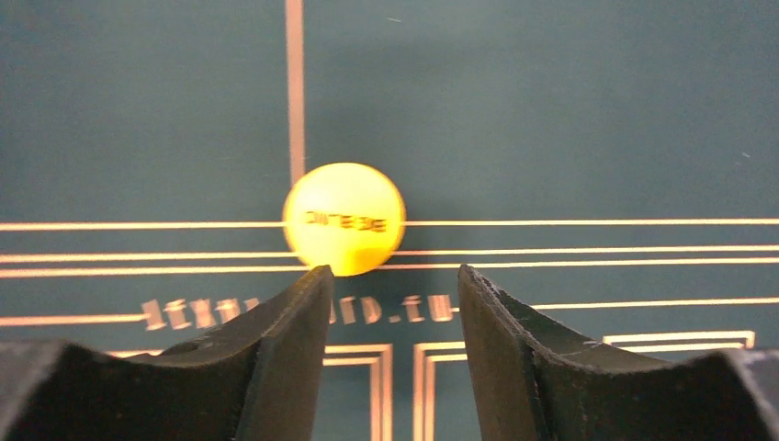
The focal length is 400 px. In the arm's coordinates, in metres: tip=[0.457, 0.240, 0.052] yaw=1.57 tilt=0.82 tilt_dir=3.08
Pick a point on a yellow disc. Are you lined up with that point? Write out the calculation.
Yellow disc: at (344, 219)
Where the gripper would land, going straight down: (387, 285)
Gap right in the image: about -0.018 m
Gap up in the image: about 0.028 m
Image right, in the arm's axes = (cos(yaw), sin(yaw)) = (cos(1.57), sin(1.57)) = (0.001, 1.000)
Image up, in the arm's axes = (-sin(yaw), cos(yaw)) = (-1.000, 0.001)
Move = gap right * image right + gap up * image up = -0.018 * (0.001, 1.000) + 0.028 * (-1.000, 0.001) = (-0.028, -0.018) m
Target = tip + move = (0.457, 0.240) + (-0.028, -0.018) = (0.429, 0.222) m
Distance to move = sqrt((-0.028)^2 + (-0.018)^2) = 0.033 m
Lined up (within 0.02 m)? 0.033 >= 0.02, so no
